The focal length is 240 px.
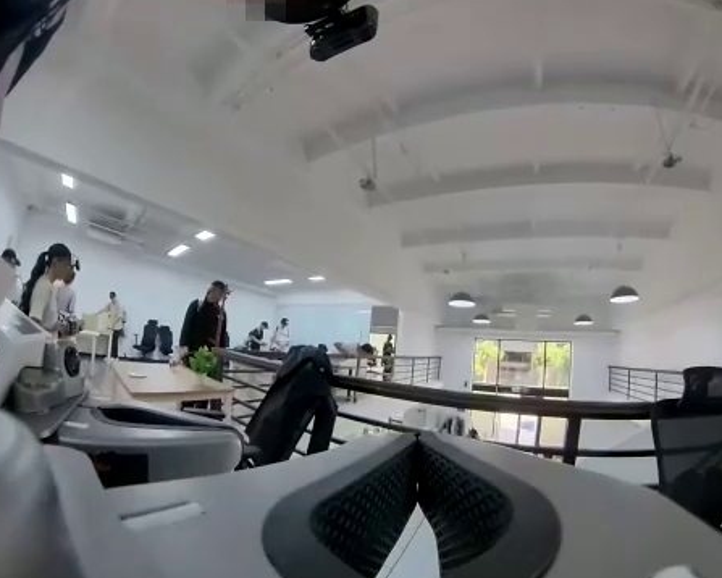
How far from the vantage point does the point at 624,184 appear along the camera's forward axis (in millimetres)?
1995

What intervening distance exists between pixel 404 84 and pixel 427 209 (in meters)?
2.23

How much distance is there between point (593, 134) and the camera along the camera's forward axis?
1746 millimetres

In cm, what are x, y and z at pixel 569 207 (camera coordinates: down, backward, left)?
(-137.9, -286.4, -315.9)

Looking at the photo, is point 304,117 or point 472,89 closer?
point 472,89

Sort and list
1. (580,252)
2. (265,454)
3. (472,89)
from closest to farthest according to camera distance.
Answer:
(265,454) < (472,89) < (580,252)

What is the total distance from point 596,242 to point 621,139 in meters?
2.26

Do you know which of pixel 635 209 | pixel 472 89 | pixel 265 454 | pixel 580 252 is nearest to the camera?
pixel 265 454

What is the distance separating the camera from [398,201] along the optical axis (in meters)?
3.89

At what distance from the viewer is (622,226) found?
2606 millimetres

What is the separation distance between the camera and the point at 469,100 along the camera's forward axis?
6.441ft

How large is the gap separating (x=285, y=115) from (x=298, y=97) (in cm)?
30.9

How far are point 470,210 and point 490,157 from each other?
1139mm

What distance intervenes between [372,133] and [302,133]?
0.86 meters

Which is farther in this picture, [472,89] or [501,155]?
[501,155]

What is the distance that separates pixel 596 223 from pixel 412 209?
10.724 feet

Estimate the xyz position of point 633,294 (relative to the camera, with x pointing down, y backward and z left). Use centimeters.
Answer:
(-1.2, -229.5, -410.6)

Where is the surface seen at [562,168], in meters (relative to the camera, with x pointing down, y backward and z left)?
(-1.709, -2.398, -2.582)

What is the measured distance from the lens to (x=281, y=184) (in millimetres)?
3035

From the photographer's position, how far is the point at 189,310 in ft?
9.48

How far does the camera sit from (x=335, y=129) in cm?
271.7

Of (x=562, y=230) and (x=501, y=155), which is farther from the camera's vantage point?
(x=562, y=230)

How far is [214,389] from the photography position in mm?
1667
